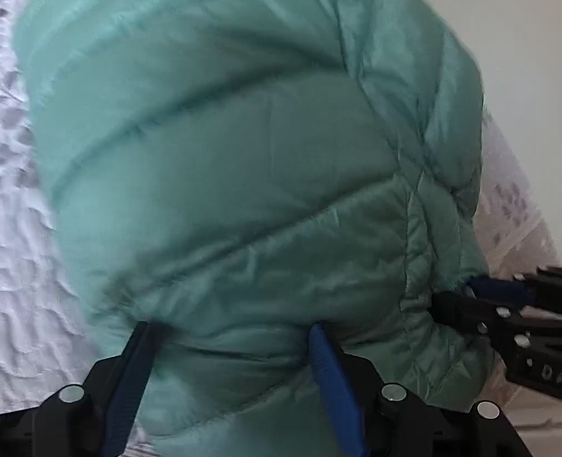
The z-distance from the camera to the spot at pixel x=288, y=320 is 12 centimeters.
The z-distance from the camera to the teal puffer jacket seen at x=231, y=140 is 12 centimeters.
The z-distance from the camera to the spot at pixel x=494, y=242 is 35 centimeters.
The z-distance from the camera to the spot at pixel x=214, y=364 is 12 centimeters.
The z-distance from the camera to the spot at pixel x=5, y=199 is 17 centimeters.
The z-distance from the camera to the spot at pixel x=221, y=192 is 12 centimeters.
